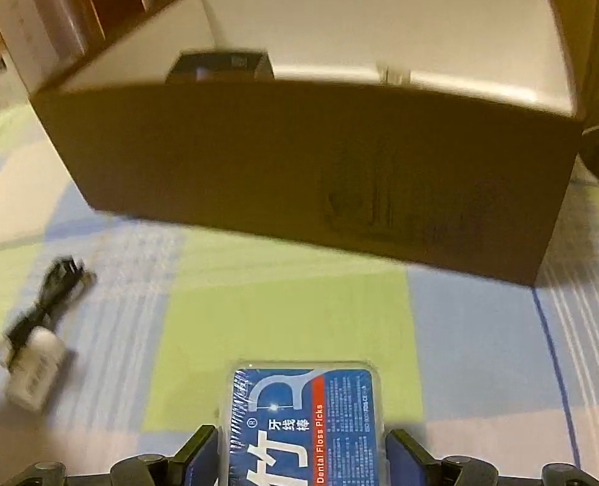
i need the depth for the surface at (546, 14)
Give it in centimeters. 30.7
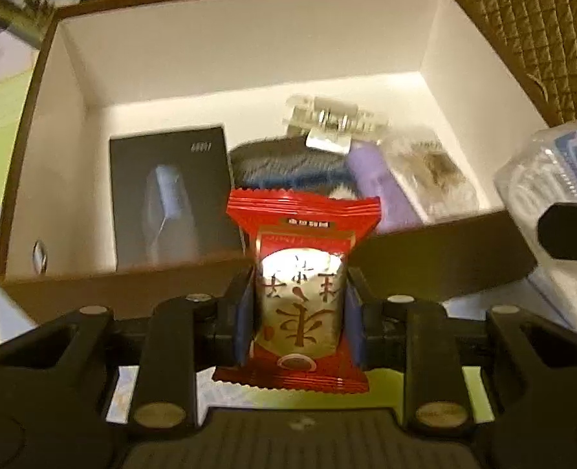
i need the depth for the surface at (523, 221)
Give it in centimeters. 15.5
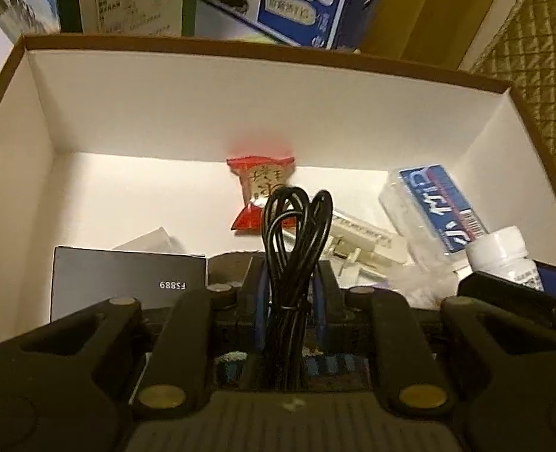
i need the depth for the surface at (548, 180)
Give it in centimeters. 24.6
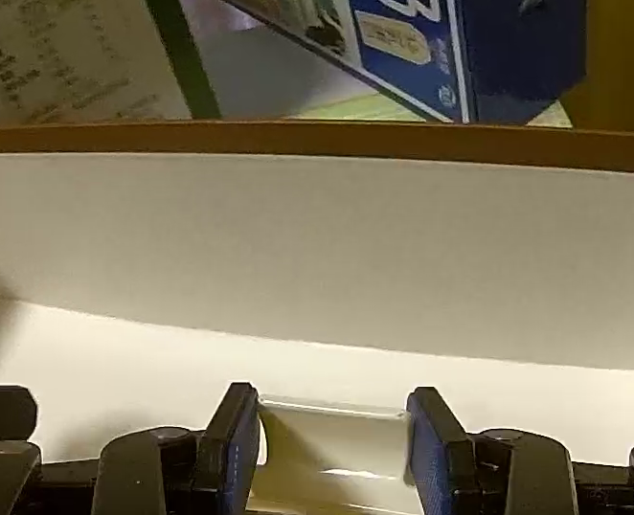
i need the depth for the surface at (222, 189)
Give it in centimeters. 23.5
